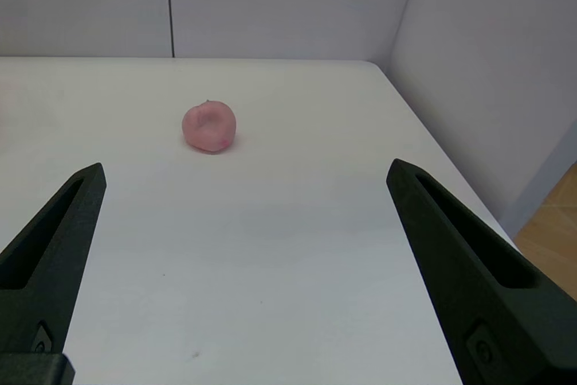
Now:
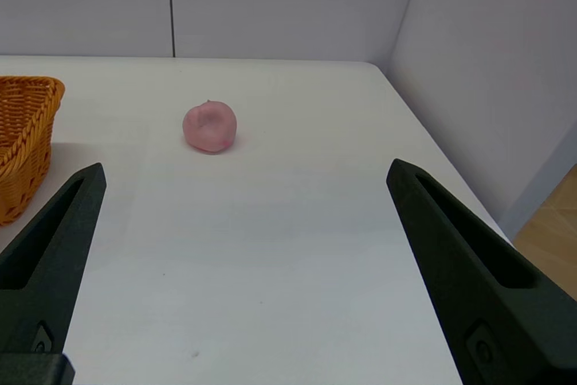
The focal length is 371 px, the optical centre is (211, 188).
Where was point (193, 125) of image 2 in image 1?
[193, 125]
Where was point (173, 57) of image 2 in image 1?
[172, 57]
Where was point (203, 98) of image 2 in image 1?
[202, 99]
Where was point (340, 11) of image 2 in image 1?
[339, 10]
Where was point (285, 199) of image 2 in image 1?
[284, 199]
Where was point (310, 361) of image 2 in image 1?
[310, 361]
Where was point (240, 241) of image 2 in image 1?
[239, 241]
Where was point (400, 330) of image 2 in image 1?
[400, 330]
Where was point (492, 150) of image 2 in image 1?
[492, 148]
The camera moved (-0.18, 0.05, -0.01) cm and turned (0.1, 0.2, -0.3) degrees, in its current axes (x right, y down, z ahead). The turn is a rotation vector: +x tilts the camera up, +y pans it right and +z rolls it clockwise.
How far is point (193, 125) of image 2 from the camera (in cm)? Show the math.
In image 1: (193, 125)
Lens distortion: small
Corrected for the turn = (193, 125) rotated by (-0.1, -0.2, 0.3) degrees = (192, 126)
Parallax in x = 192 - 193 = -1 px, too small to triangulate
Estimated depth ~ 45.1 cm
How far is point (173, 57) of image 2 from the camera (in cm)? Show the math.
In image 1: (172, 57)
Lens distortion: small
Corrected for the turn = (172, 57) rotated by (-0.1, -0.2, 0.3) degrees = (171, 57)
Parallax in x = 171 - 173 = -2 px, too small to triangulate
Estimated depth ~ 69.3 cm
